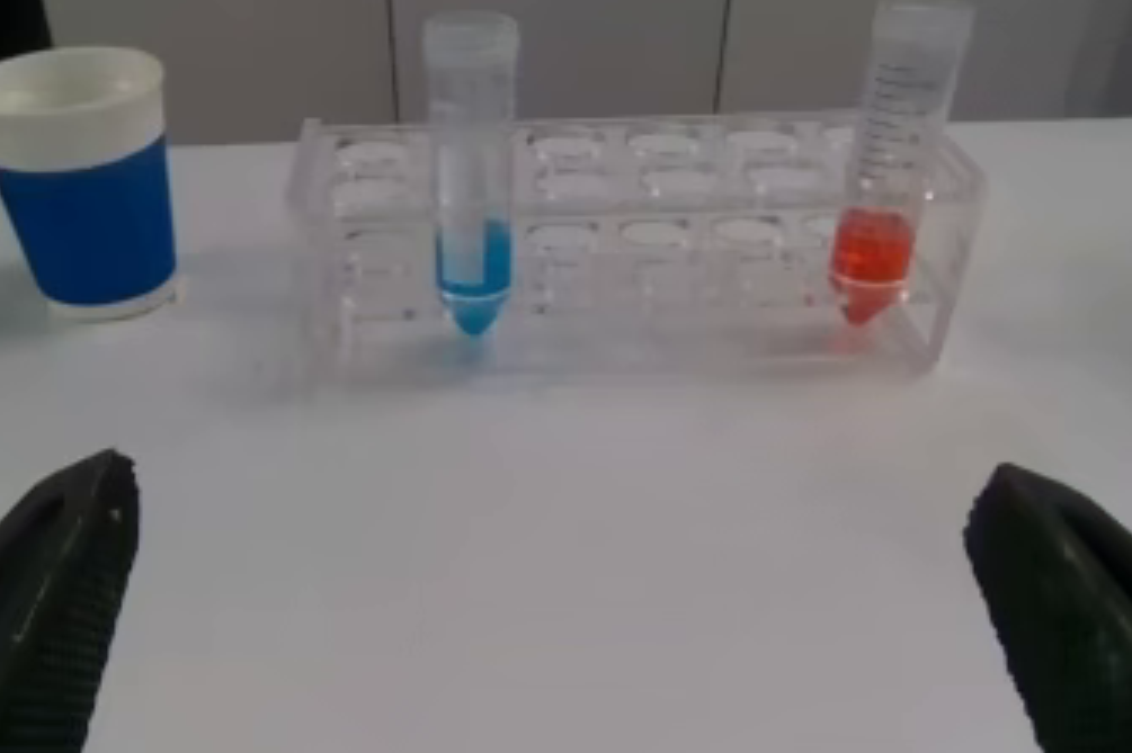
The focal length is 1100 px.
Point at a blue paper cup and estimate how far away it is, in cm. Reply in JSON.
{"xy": [82, 227], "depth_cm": 42.7}
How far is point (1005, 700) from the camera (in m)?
0.290
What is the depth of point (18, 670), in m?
0.087
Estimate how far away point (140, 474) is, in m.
0.379
